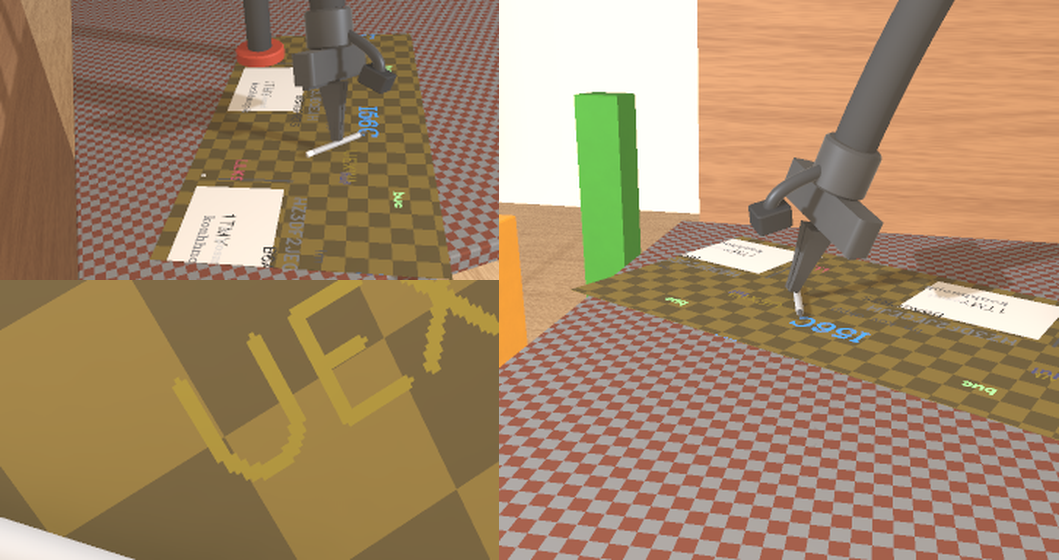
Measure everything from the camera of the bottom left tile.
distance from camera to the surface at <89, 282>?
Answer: Around 0.090 m.
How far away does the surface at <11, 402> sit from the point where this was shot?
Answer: Around 0.090 m.
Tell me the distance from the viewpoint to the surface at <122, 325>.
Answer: Around 0.091 m.
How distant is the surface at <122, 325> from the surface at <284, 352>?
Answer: Around 0.020 m.
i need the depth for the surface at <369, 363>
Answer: Around 0.100 m.
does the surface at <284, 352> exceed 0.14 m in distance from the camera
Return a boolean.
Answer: False
